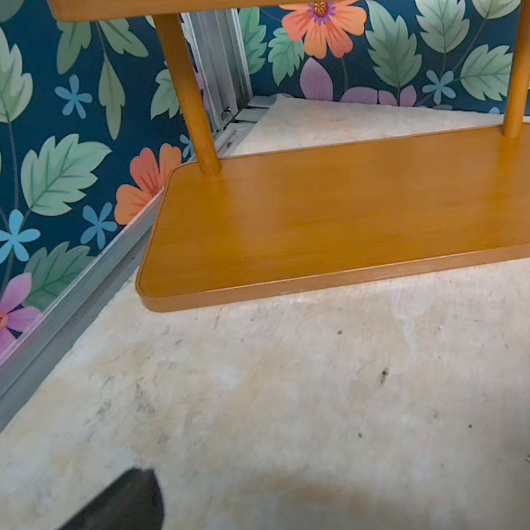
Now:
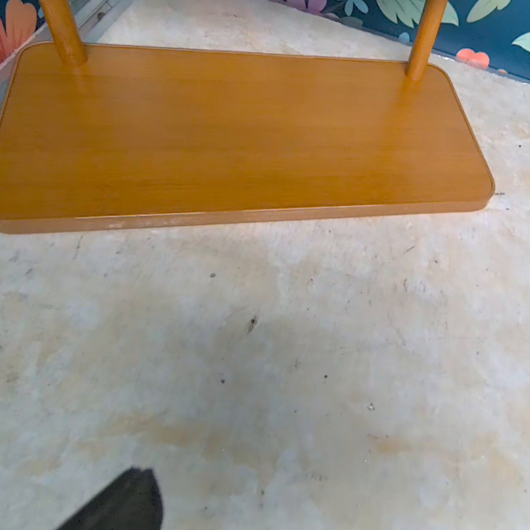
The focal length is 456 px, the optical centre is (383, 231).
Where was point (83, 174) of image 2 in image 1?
[222, 255]
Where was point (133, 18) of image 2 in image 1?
[255, 137]
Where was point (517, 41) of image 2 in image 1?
out of view
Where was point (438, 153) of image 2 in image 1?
out of view
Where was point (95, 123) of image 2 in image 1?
[230, 214]
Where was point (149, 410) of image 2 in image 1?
[288, 466]
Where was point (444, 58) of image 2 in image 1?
out of view
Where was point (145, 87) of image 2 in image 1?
[270, 182]
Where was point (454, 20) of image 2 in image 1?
out of view
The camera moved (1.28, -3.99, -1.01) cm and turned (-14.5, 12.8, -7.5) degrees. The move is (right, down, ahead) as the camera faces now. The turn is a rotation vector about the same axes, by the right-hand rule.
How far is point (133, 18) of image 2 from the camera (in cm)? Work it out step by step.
Same point in image 1: (255, 137)
Lens distortion: small, but non-square pixels can throw off triangulation
Depth ≈ 35.3 cm
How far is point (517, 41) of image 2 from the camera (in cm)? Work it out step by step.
Same point in image 1: out of view, so can't triangulate
Depth ≈ 41.7 cm
